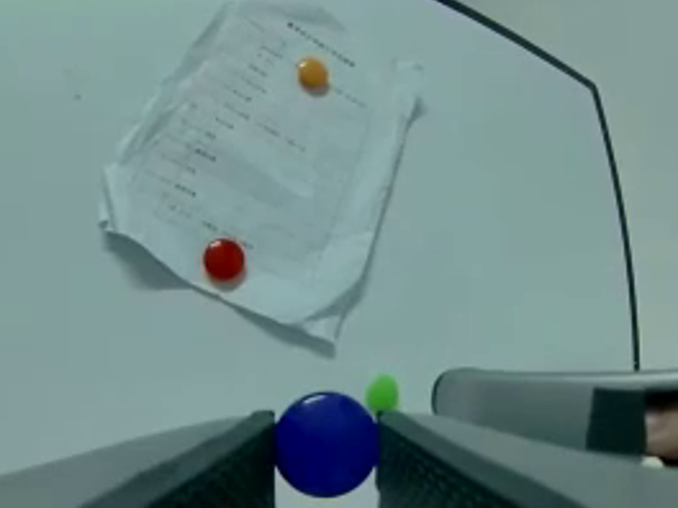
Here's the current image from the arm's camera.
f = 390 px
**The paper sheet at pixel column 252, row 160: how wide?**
20.7 centimeters

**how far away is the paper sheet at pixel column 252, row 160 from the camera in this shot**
30.1 centimeters

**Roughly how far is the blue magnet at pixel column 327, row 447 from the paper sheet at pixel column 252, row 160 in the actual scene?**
23.1 centimeters

